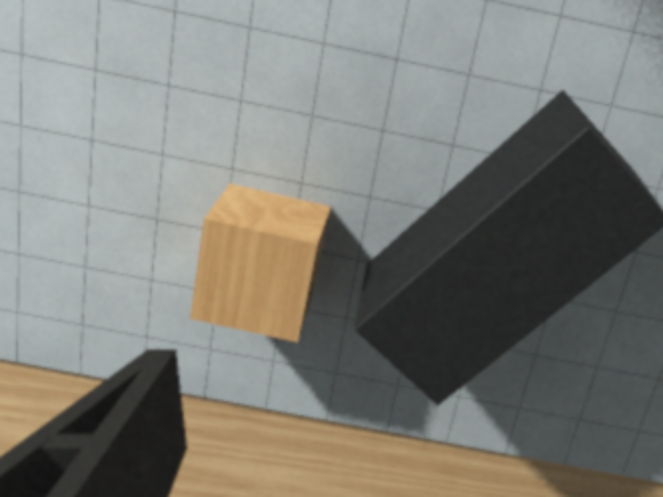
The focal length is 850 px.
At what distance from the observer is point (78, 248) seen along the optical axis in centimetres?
28.6

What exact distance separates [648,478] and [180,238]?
18.5 cm

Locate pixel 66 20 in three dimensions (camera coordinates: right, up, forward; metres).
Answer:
(-0.076, 0.066, 0.259)

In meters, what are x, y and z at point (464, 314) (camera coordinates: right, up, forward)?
(0.036, -0.018, 0.228)

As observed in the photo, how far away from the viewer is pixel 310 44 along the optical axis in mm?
253

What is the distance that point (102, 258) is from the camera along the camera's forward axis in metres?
0.29

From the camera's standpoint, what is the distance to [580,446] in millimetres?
293

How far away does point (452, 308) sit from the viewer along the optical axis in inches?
8.97

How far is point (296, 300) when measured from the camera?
248mm

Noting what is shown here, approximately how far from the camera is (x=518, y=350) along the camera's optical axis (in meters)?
0.28

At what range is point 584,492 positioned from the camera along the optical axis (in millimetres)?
303
